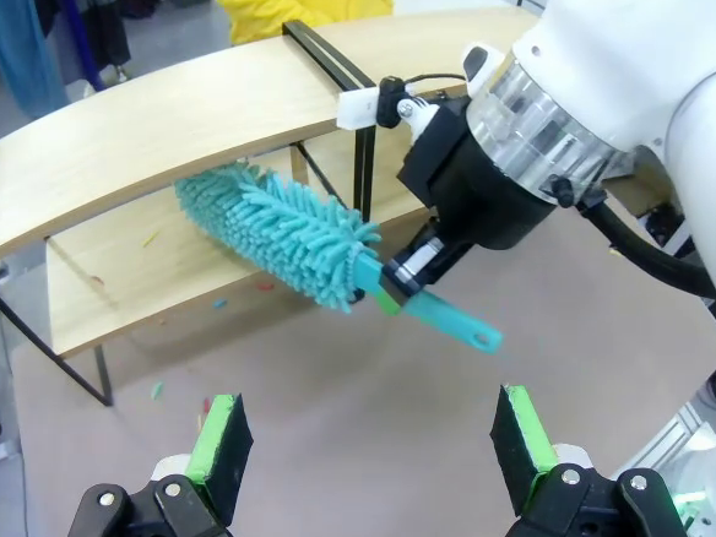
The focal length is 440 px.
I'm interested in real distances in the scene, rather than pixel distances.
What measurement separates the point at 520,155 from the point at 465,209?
50mm

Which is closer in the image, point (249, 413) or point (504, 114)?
point (504, 114)

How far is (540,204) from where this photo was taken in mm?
233

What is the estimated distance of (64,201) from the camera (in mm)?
329

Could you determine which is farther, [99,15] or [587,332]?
[99,15]

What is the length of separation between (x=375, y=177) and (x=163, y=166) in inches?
12.57

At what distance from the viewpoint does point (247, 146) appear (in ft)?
1.213

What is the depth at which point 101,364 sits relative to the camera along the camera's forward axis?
596 mm

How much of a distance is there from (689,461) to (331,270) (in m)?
0.782

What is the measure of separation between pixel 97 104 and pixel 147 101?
67 mm

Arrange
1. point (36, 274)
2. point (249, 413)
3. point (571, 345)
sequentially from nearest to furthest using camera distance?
point (249, 413) → point (571, 345) → point (36, 274)

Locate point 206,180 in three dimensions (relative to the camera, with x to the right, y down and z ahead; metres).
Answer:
(-0.156, -0.091, 0.437)

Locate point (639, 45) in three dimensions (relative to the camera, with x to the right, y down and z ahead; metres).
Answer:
(0.120, -0.096, 0.147)

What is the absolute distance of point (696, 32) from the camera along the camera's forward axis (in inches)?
5.02

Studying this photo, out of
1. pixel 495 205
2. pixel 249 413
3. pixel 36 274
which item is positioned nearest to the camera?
pixel 495 205

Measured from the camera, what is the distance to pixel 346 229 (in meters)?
0.386

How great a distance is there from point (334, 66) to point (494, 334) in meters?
0.294

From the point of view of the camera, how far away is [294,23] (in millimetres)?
474

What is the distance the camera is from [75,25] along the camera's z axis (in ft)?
5.994

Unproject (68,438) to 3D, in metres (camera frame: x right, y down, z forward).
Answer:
(-0.428, 0.246, 0.524)

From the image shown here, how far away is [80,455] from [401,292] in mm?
548

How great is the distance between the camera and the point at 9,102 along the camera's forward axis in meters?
2.377

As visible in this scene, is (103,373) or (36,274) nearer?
(103,373)
